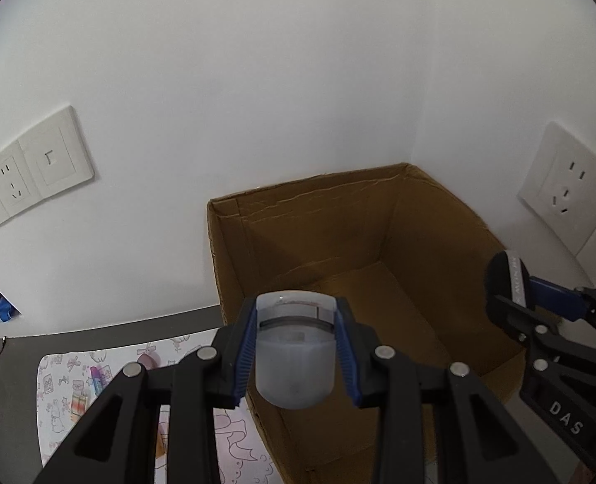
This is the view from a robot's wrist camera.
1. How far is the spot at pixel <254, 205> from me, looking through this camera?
0.290 meters
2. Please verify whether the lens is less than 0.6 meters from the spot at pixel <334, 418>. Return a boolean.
true
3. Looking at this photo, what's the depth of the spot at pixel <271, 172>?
0.280 meters
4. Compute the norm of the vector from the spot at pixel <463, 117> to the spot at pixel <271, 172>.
0.241 meters
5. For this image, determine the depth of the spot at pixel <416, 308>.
0.356 meters
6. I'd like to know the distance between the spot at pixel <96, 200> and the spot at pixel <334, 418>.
0.390 meters
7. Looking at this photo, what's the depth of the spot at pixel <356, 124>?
0.274 meters
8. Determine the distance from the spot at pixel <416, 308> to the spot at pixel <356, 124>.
0.280 meters
